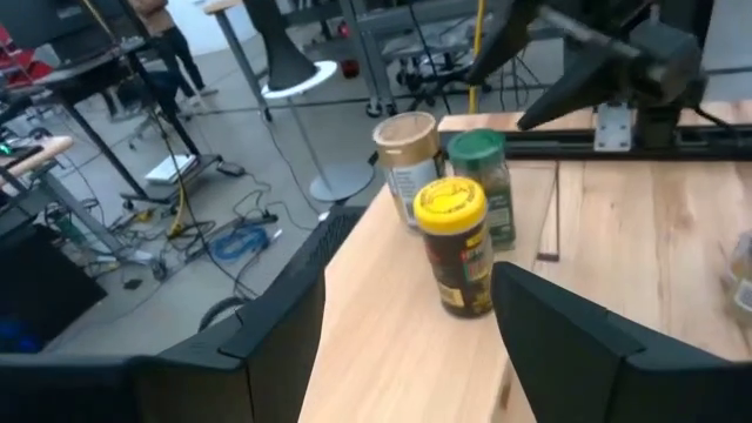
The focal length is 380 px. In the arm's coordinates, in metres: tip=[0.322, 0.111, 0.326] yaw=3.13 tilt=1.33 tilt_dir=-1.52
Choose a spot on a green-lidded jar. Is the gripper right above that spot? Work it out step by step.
Green-lidded jar: at (476, 146)
Going straight down, the gripper lands: below the image
Offset right in the image ≈ 0.052 m
Offset up in the image ≈ 0.197 m
Image right, in the arm's axes = (cos(yaw), sin(yaw)) = (cos(3.13), sin(3.13)) = (-1.000, 0.012)
Image up, in the arm's axes = (-sin(yaw), cos(yaw)) = (-0.012, -1.000)
Move = offset right · image right + offset up · image up = 0.052 · (-1.000, 0.012) + 0.197 · (-0.012, -1.000) = (-0.054, -0.196) m
New position = tip + move = (0.322, 0.111) + (-0.054, -0.196) = (0.268, -0.085) m
Length of the move = √((-0.054)² + (-0.196)²) = 0.203 m
Lined up (within 0.02 m)? 0.203 ≥ 0.02, so no
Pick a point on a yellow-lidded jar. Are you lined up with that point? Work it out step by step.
Yellow-lidded jar: at (450, 205)
Going straight down, the gripper lands: below the image
Offset right in the image ≈ 0.020 m
Offset up in the image ≈ 0.129 m
Image right, in the arm's axes = (cos(yaw), sin(yaw)) = (cos(3.13), sin(3.13)) = (-1.000, 0.012)
Image up, in the arm's axes = (-sin(yaw), cos(yaw)) = (-0.012, -1.000)
Move = offset right · image right + offset up · image up = 0.020 · (-1.000, 0.012) + 0.129 · (-0.012, -1.000) = (-0.022, -0.129) m
New position = tip + move = (0.322, 0.111) + (-0.022, -0.129) = (0.300, -0.018) m
Length of the move = √((-0.022)² + (-0.129)²) = 0.131 m
Lined up (within 0.02 m)? 0.131 ≥ 0.02, so no
